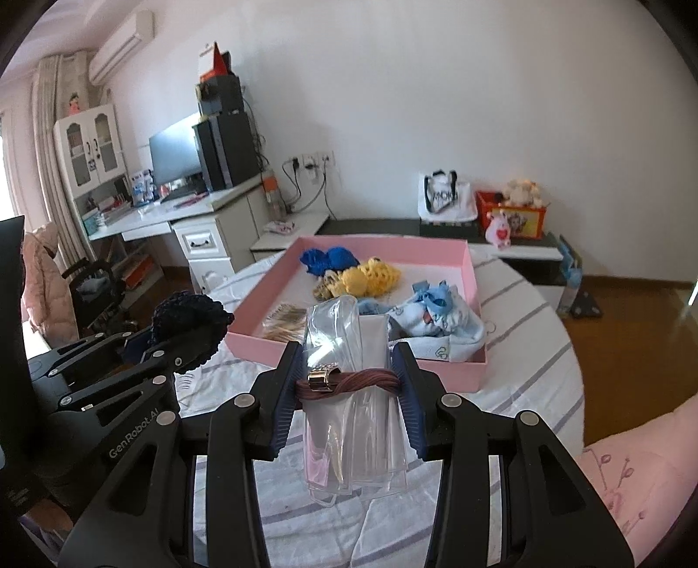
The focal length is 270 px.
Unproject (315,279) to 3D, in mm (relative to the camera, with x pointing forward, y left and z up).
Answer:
(446, 50, 4)

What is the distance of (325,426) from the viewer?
92 millimetres

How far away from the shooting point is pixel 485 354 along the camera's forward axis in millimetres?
219

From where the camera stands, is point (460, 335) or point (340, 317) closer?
point (340, 317)

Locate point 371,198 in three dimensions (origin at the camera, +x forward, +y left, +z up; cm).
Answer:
(144.7, -14.1, 46.2)

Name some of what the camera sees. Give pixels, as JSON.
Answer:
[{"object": "pink floral cushion", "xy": [632, 479]}, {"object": "clear plastic packet", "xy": [353, 415]}, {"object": "maroon hair tie", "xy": [362, 379]}, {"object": "tray", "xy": [443, 375]}]

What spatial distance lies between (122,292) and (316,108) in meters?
1.83

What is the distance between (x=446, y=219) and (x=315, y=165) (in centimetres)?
76.7

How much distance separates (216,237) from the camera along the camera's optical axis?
112.8 centimetres

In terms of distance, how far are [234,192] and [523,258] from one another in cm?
139.2

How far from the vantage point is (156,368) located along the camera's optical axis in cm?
10.3

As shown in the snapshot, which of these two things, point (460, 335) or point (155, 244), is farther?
point (155, 244)

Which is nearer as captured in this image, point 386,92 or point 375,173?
point 386,92

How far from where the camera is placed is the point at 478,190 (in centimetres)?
126.0

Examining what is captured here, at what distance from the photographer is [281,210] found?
1.51 metres

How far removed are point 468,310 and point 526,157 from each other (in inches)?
54.39

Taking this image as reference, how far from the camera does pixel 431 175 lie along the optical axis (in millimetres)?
1289

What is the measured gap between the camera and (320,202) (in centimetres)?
152.4
